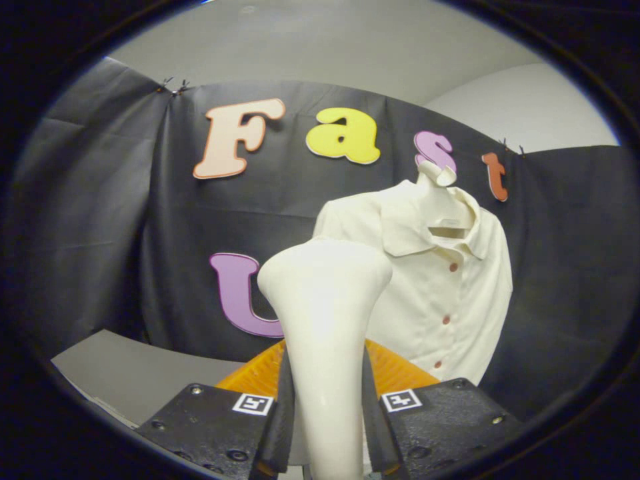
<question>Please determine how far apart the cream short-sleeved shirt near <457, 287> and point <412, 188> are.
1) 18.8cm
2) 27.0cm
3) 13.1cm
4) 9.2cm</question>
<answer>1) 18.8cm</answer>
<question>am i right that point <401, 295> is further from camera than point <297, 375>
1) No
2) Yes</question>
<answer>2) Yes</answer>
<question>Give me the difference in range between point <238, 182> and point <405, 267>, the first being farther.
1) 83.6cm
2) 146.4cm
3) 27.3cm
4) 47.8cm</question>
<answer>3) 27.3cm</answer>
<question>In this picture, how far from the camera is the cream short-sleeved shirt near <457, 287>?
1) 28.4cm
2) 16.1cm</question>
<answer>1) 28.4cm</answer>
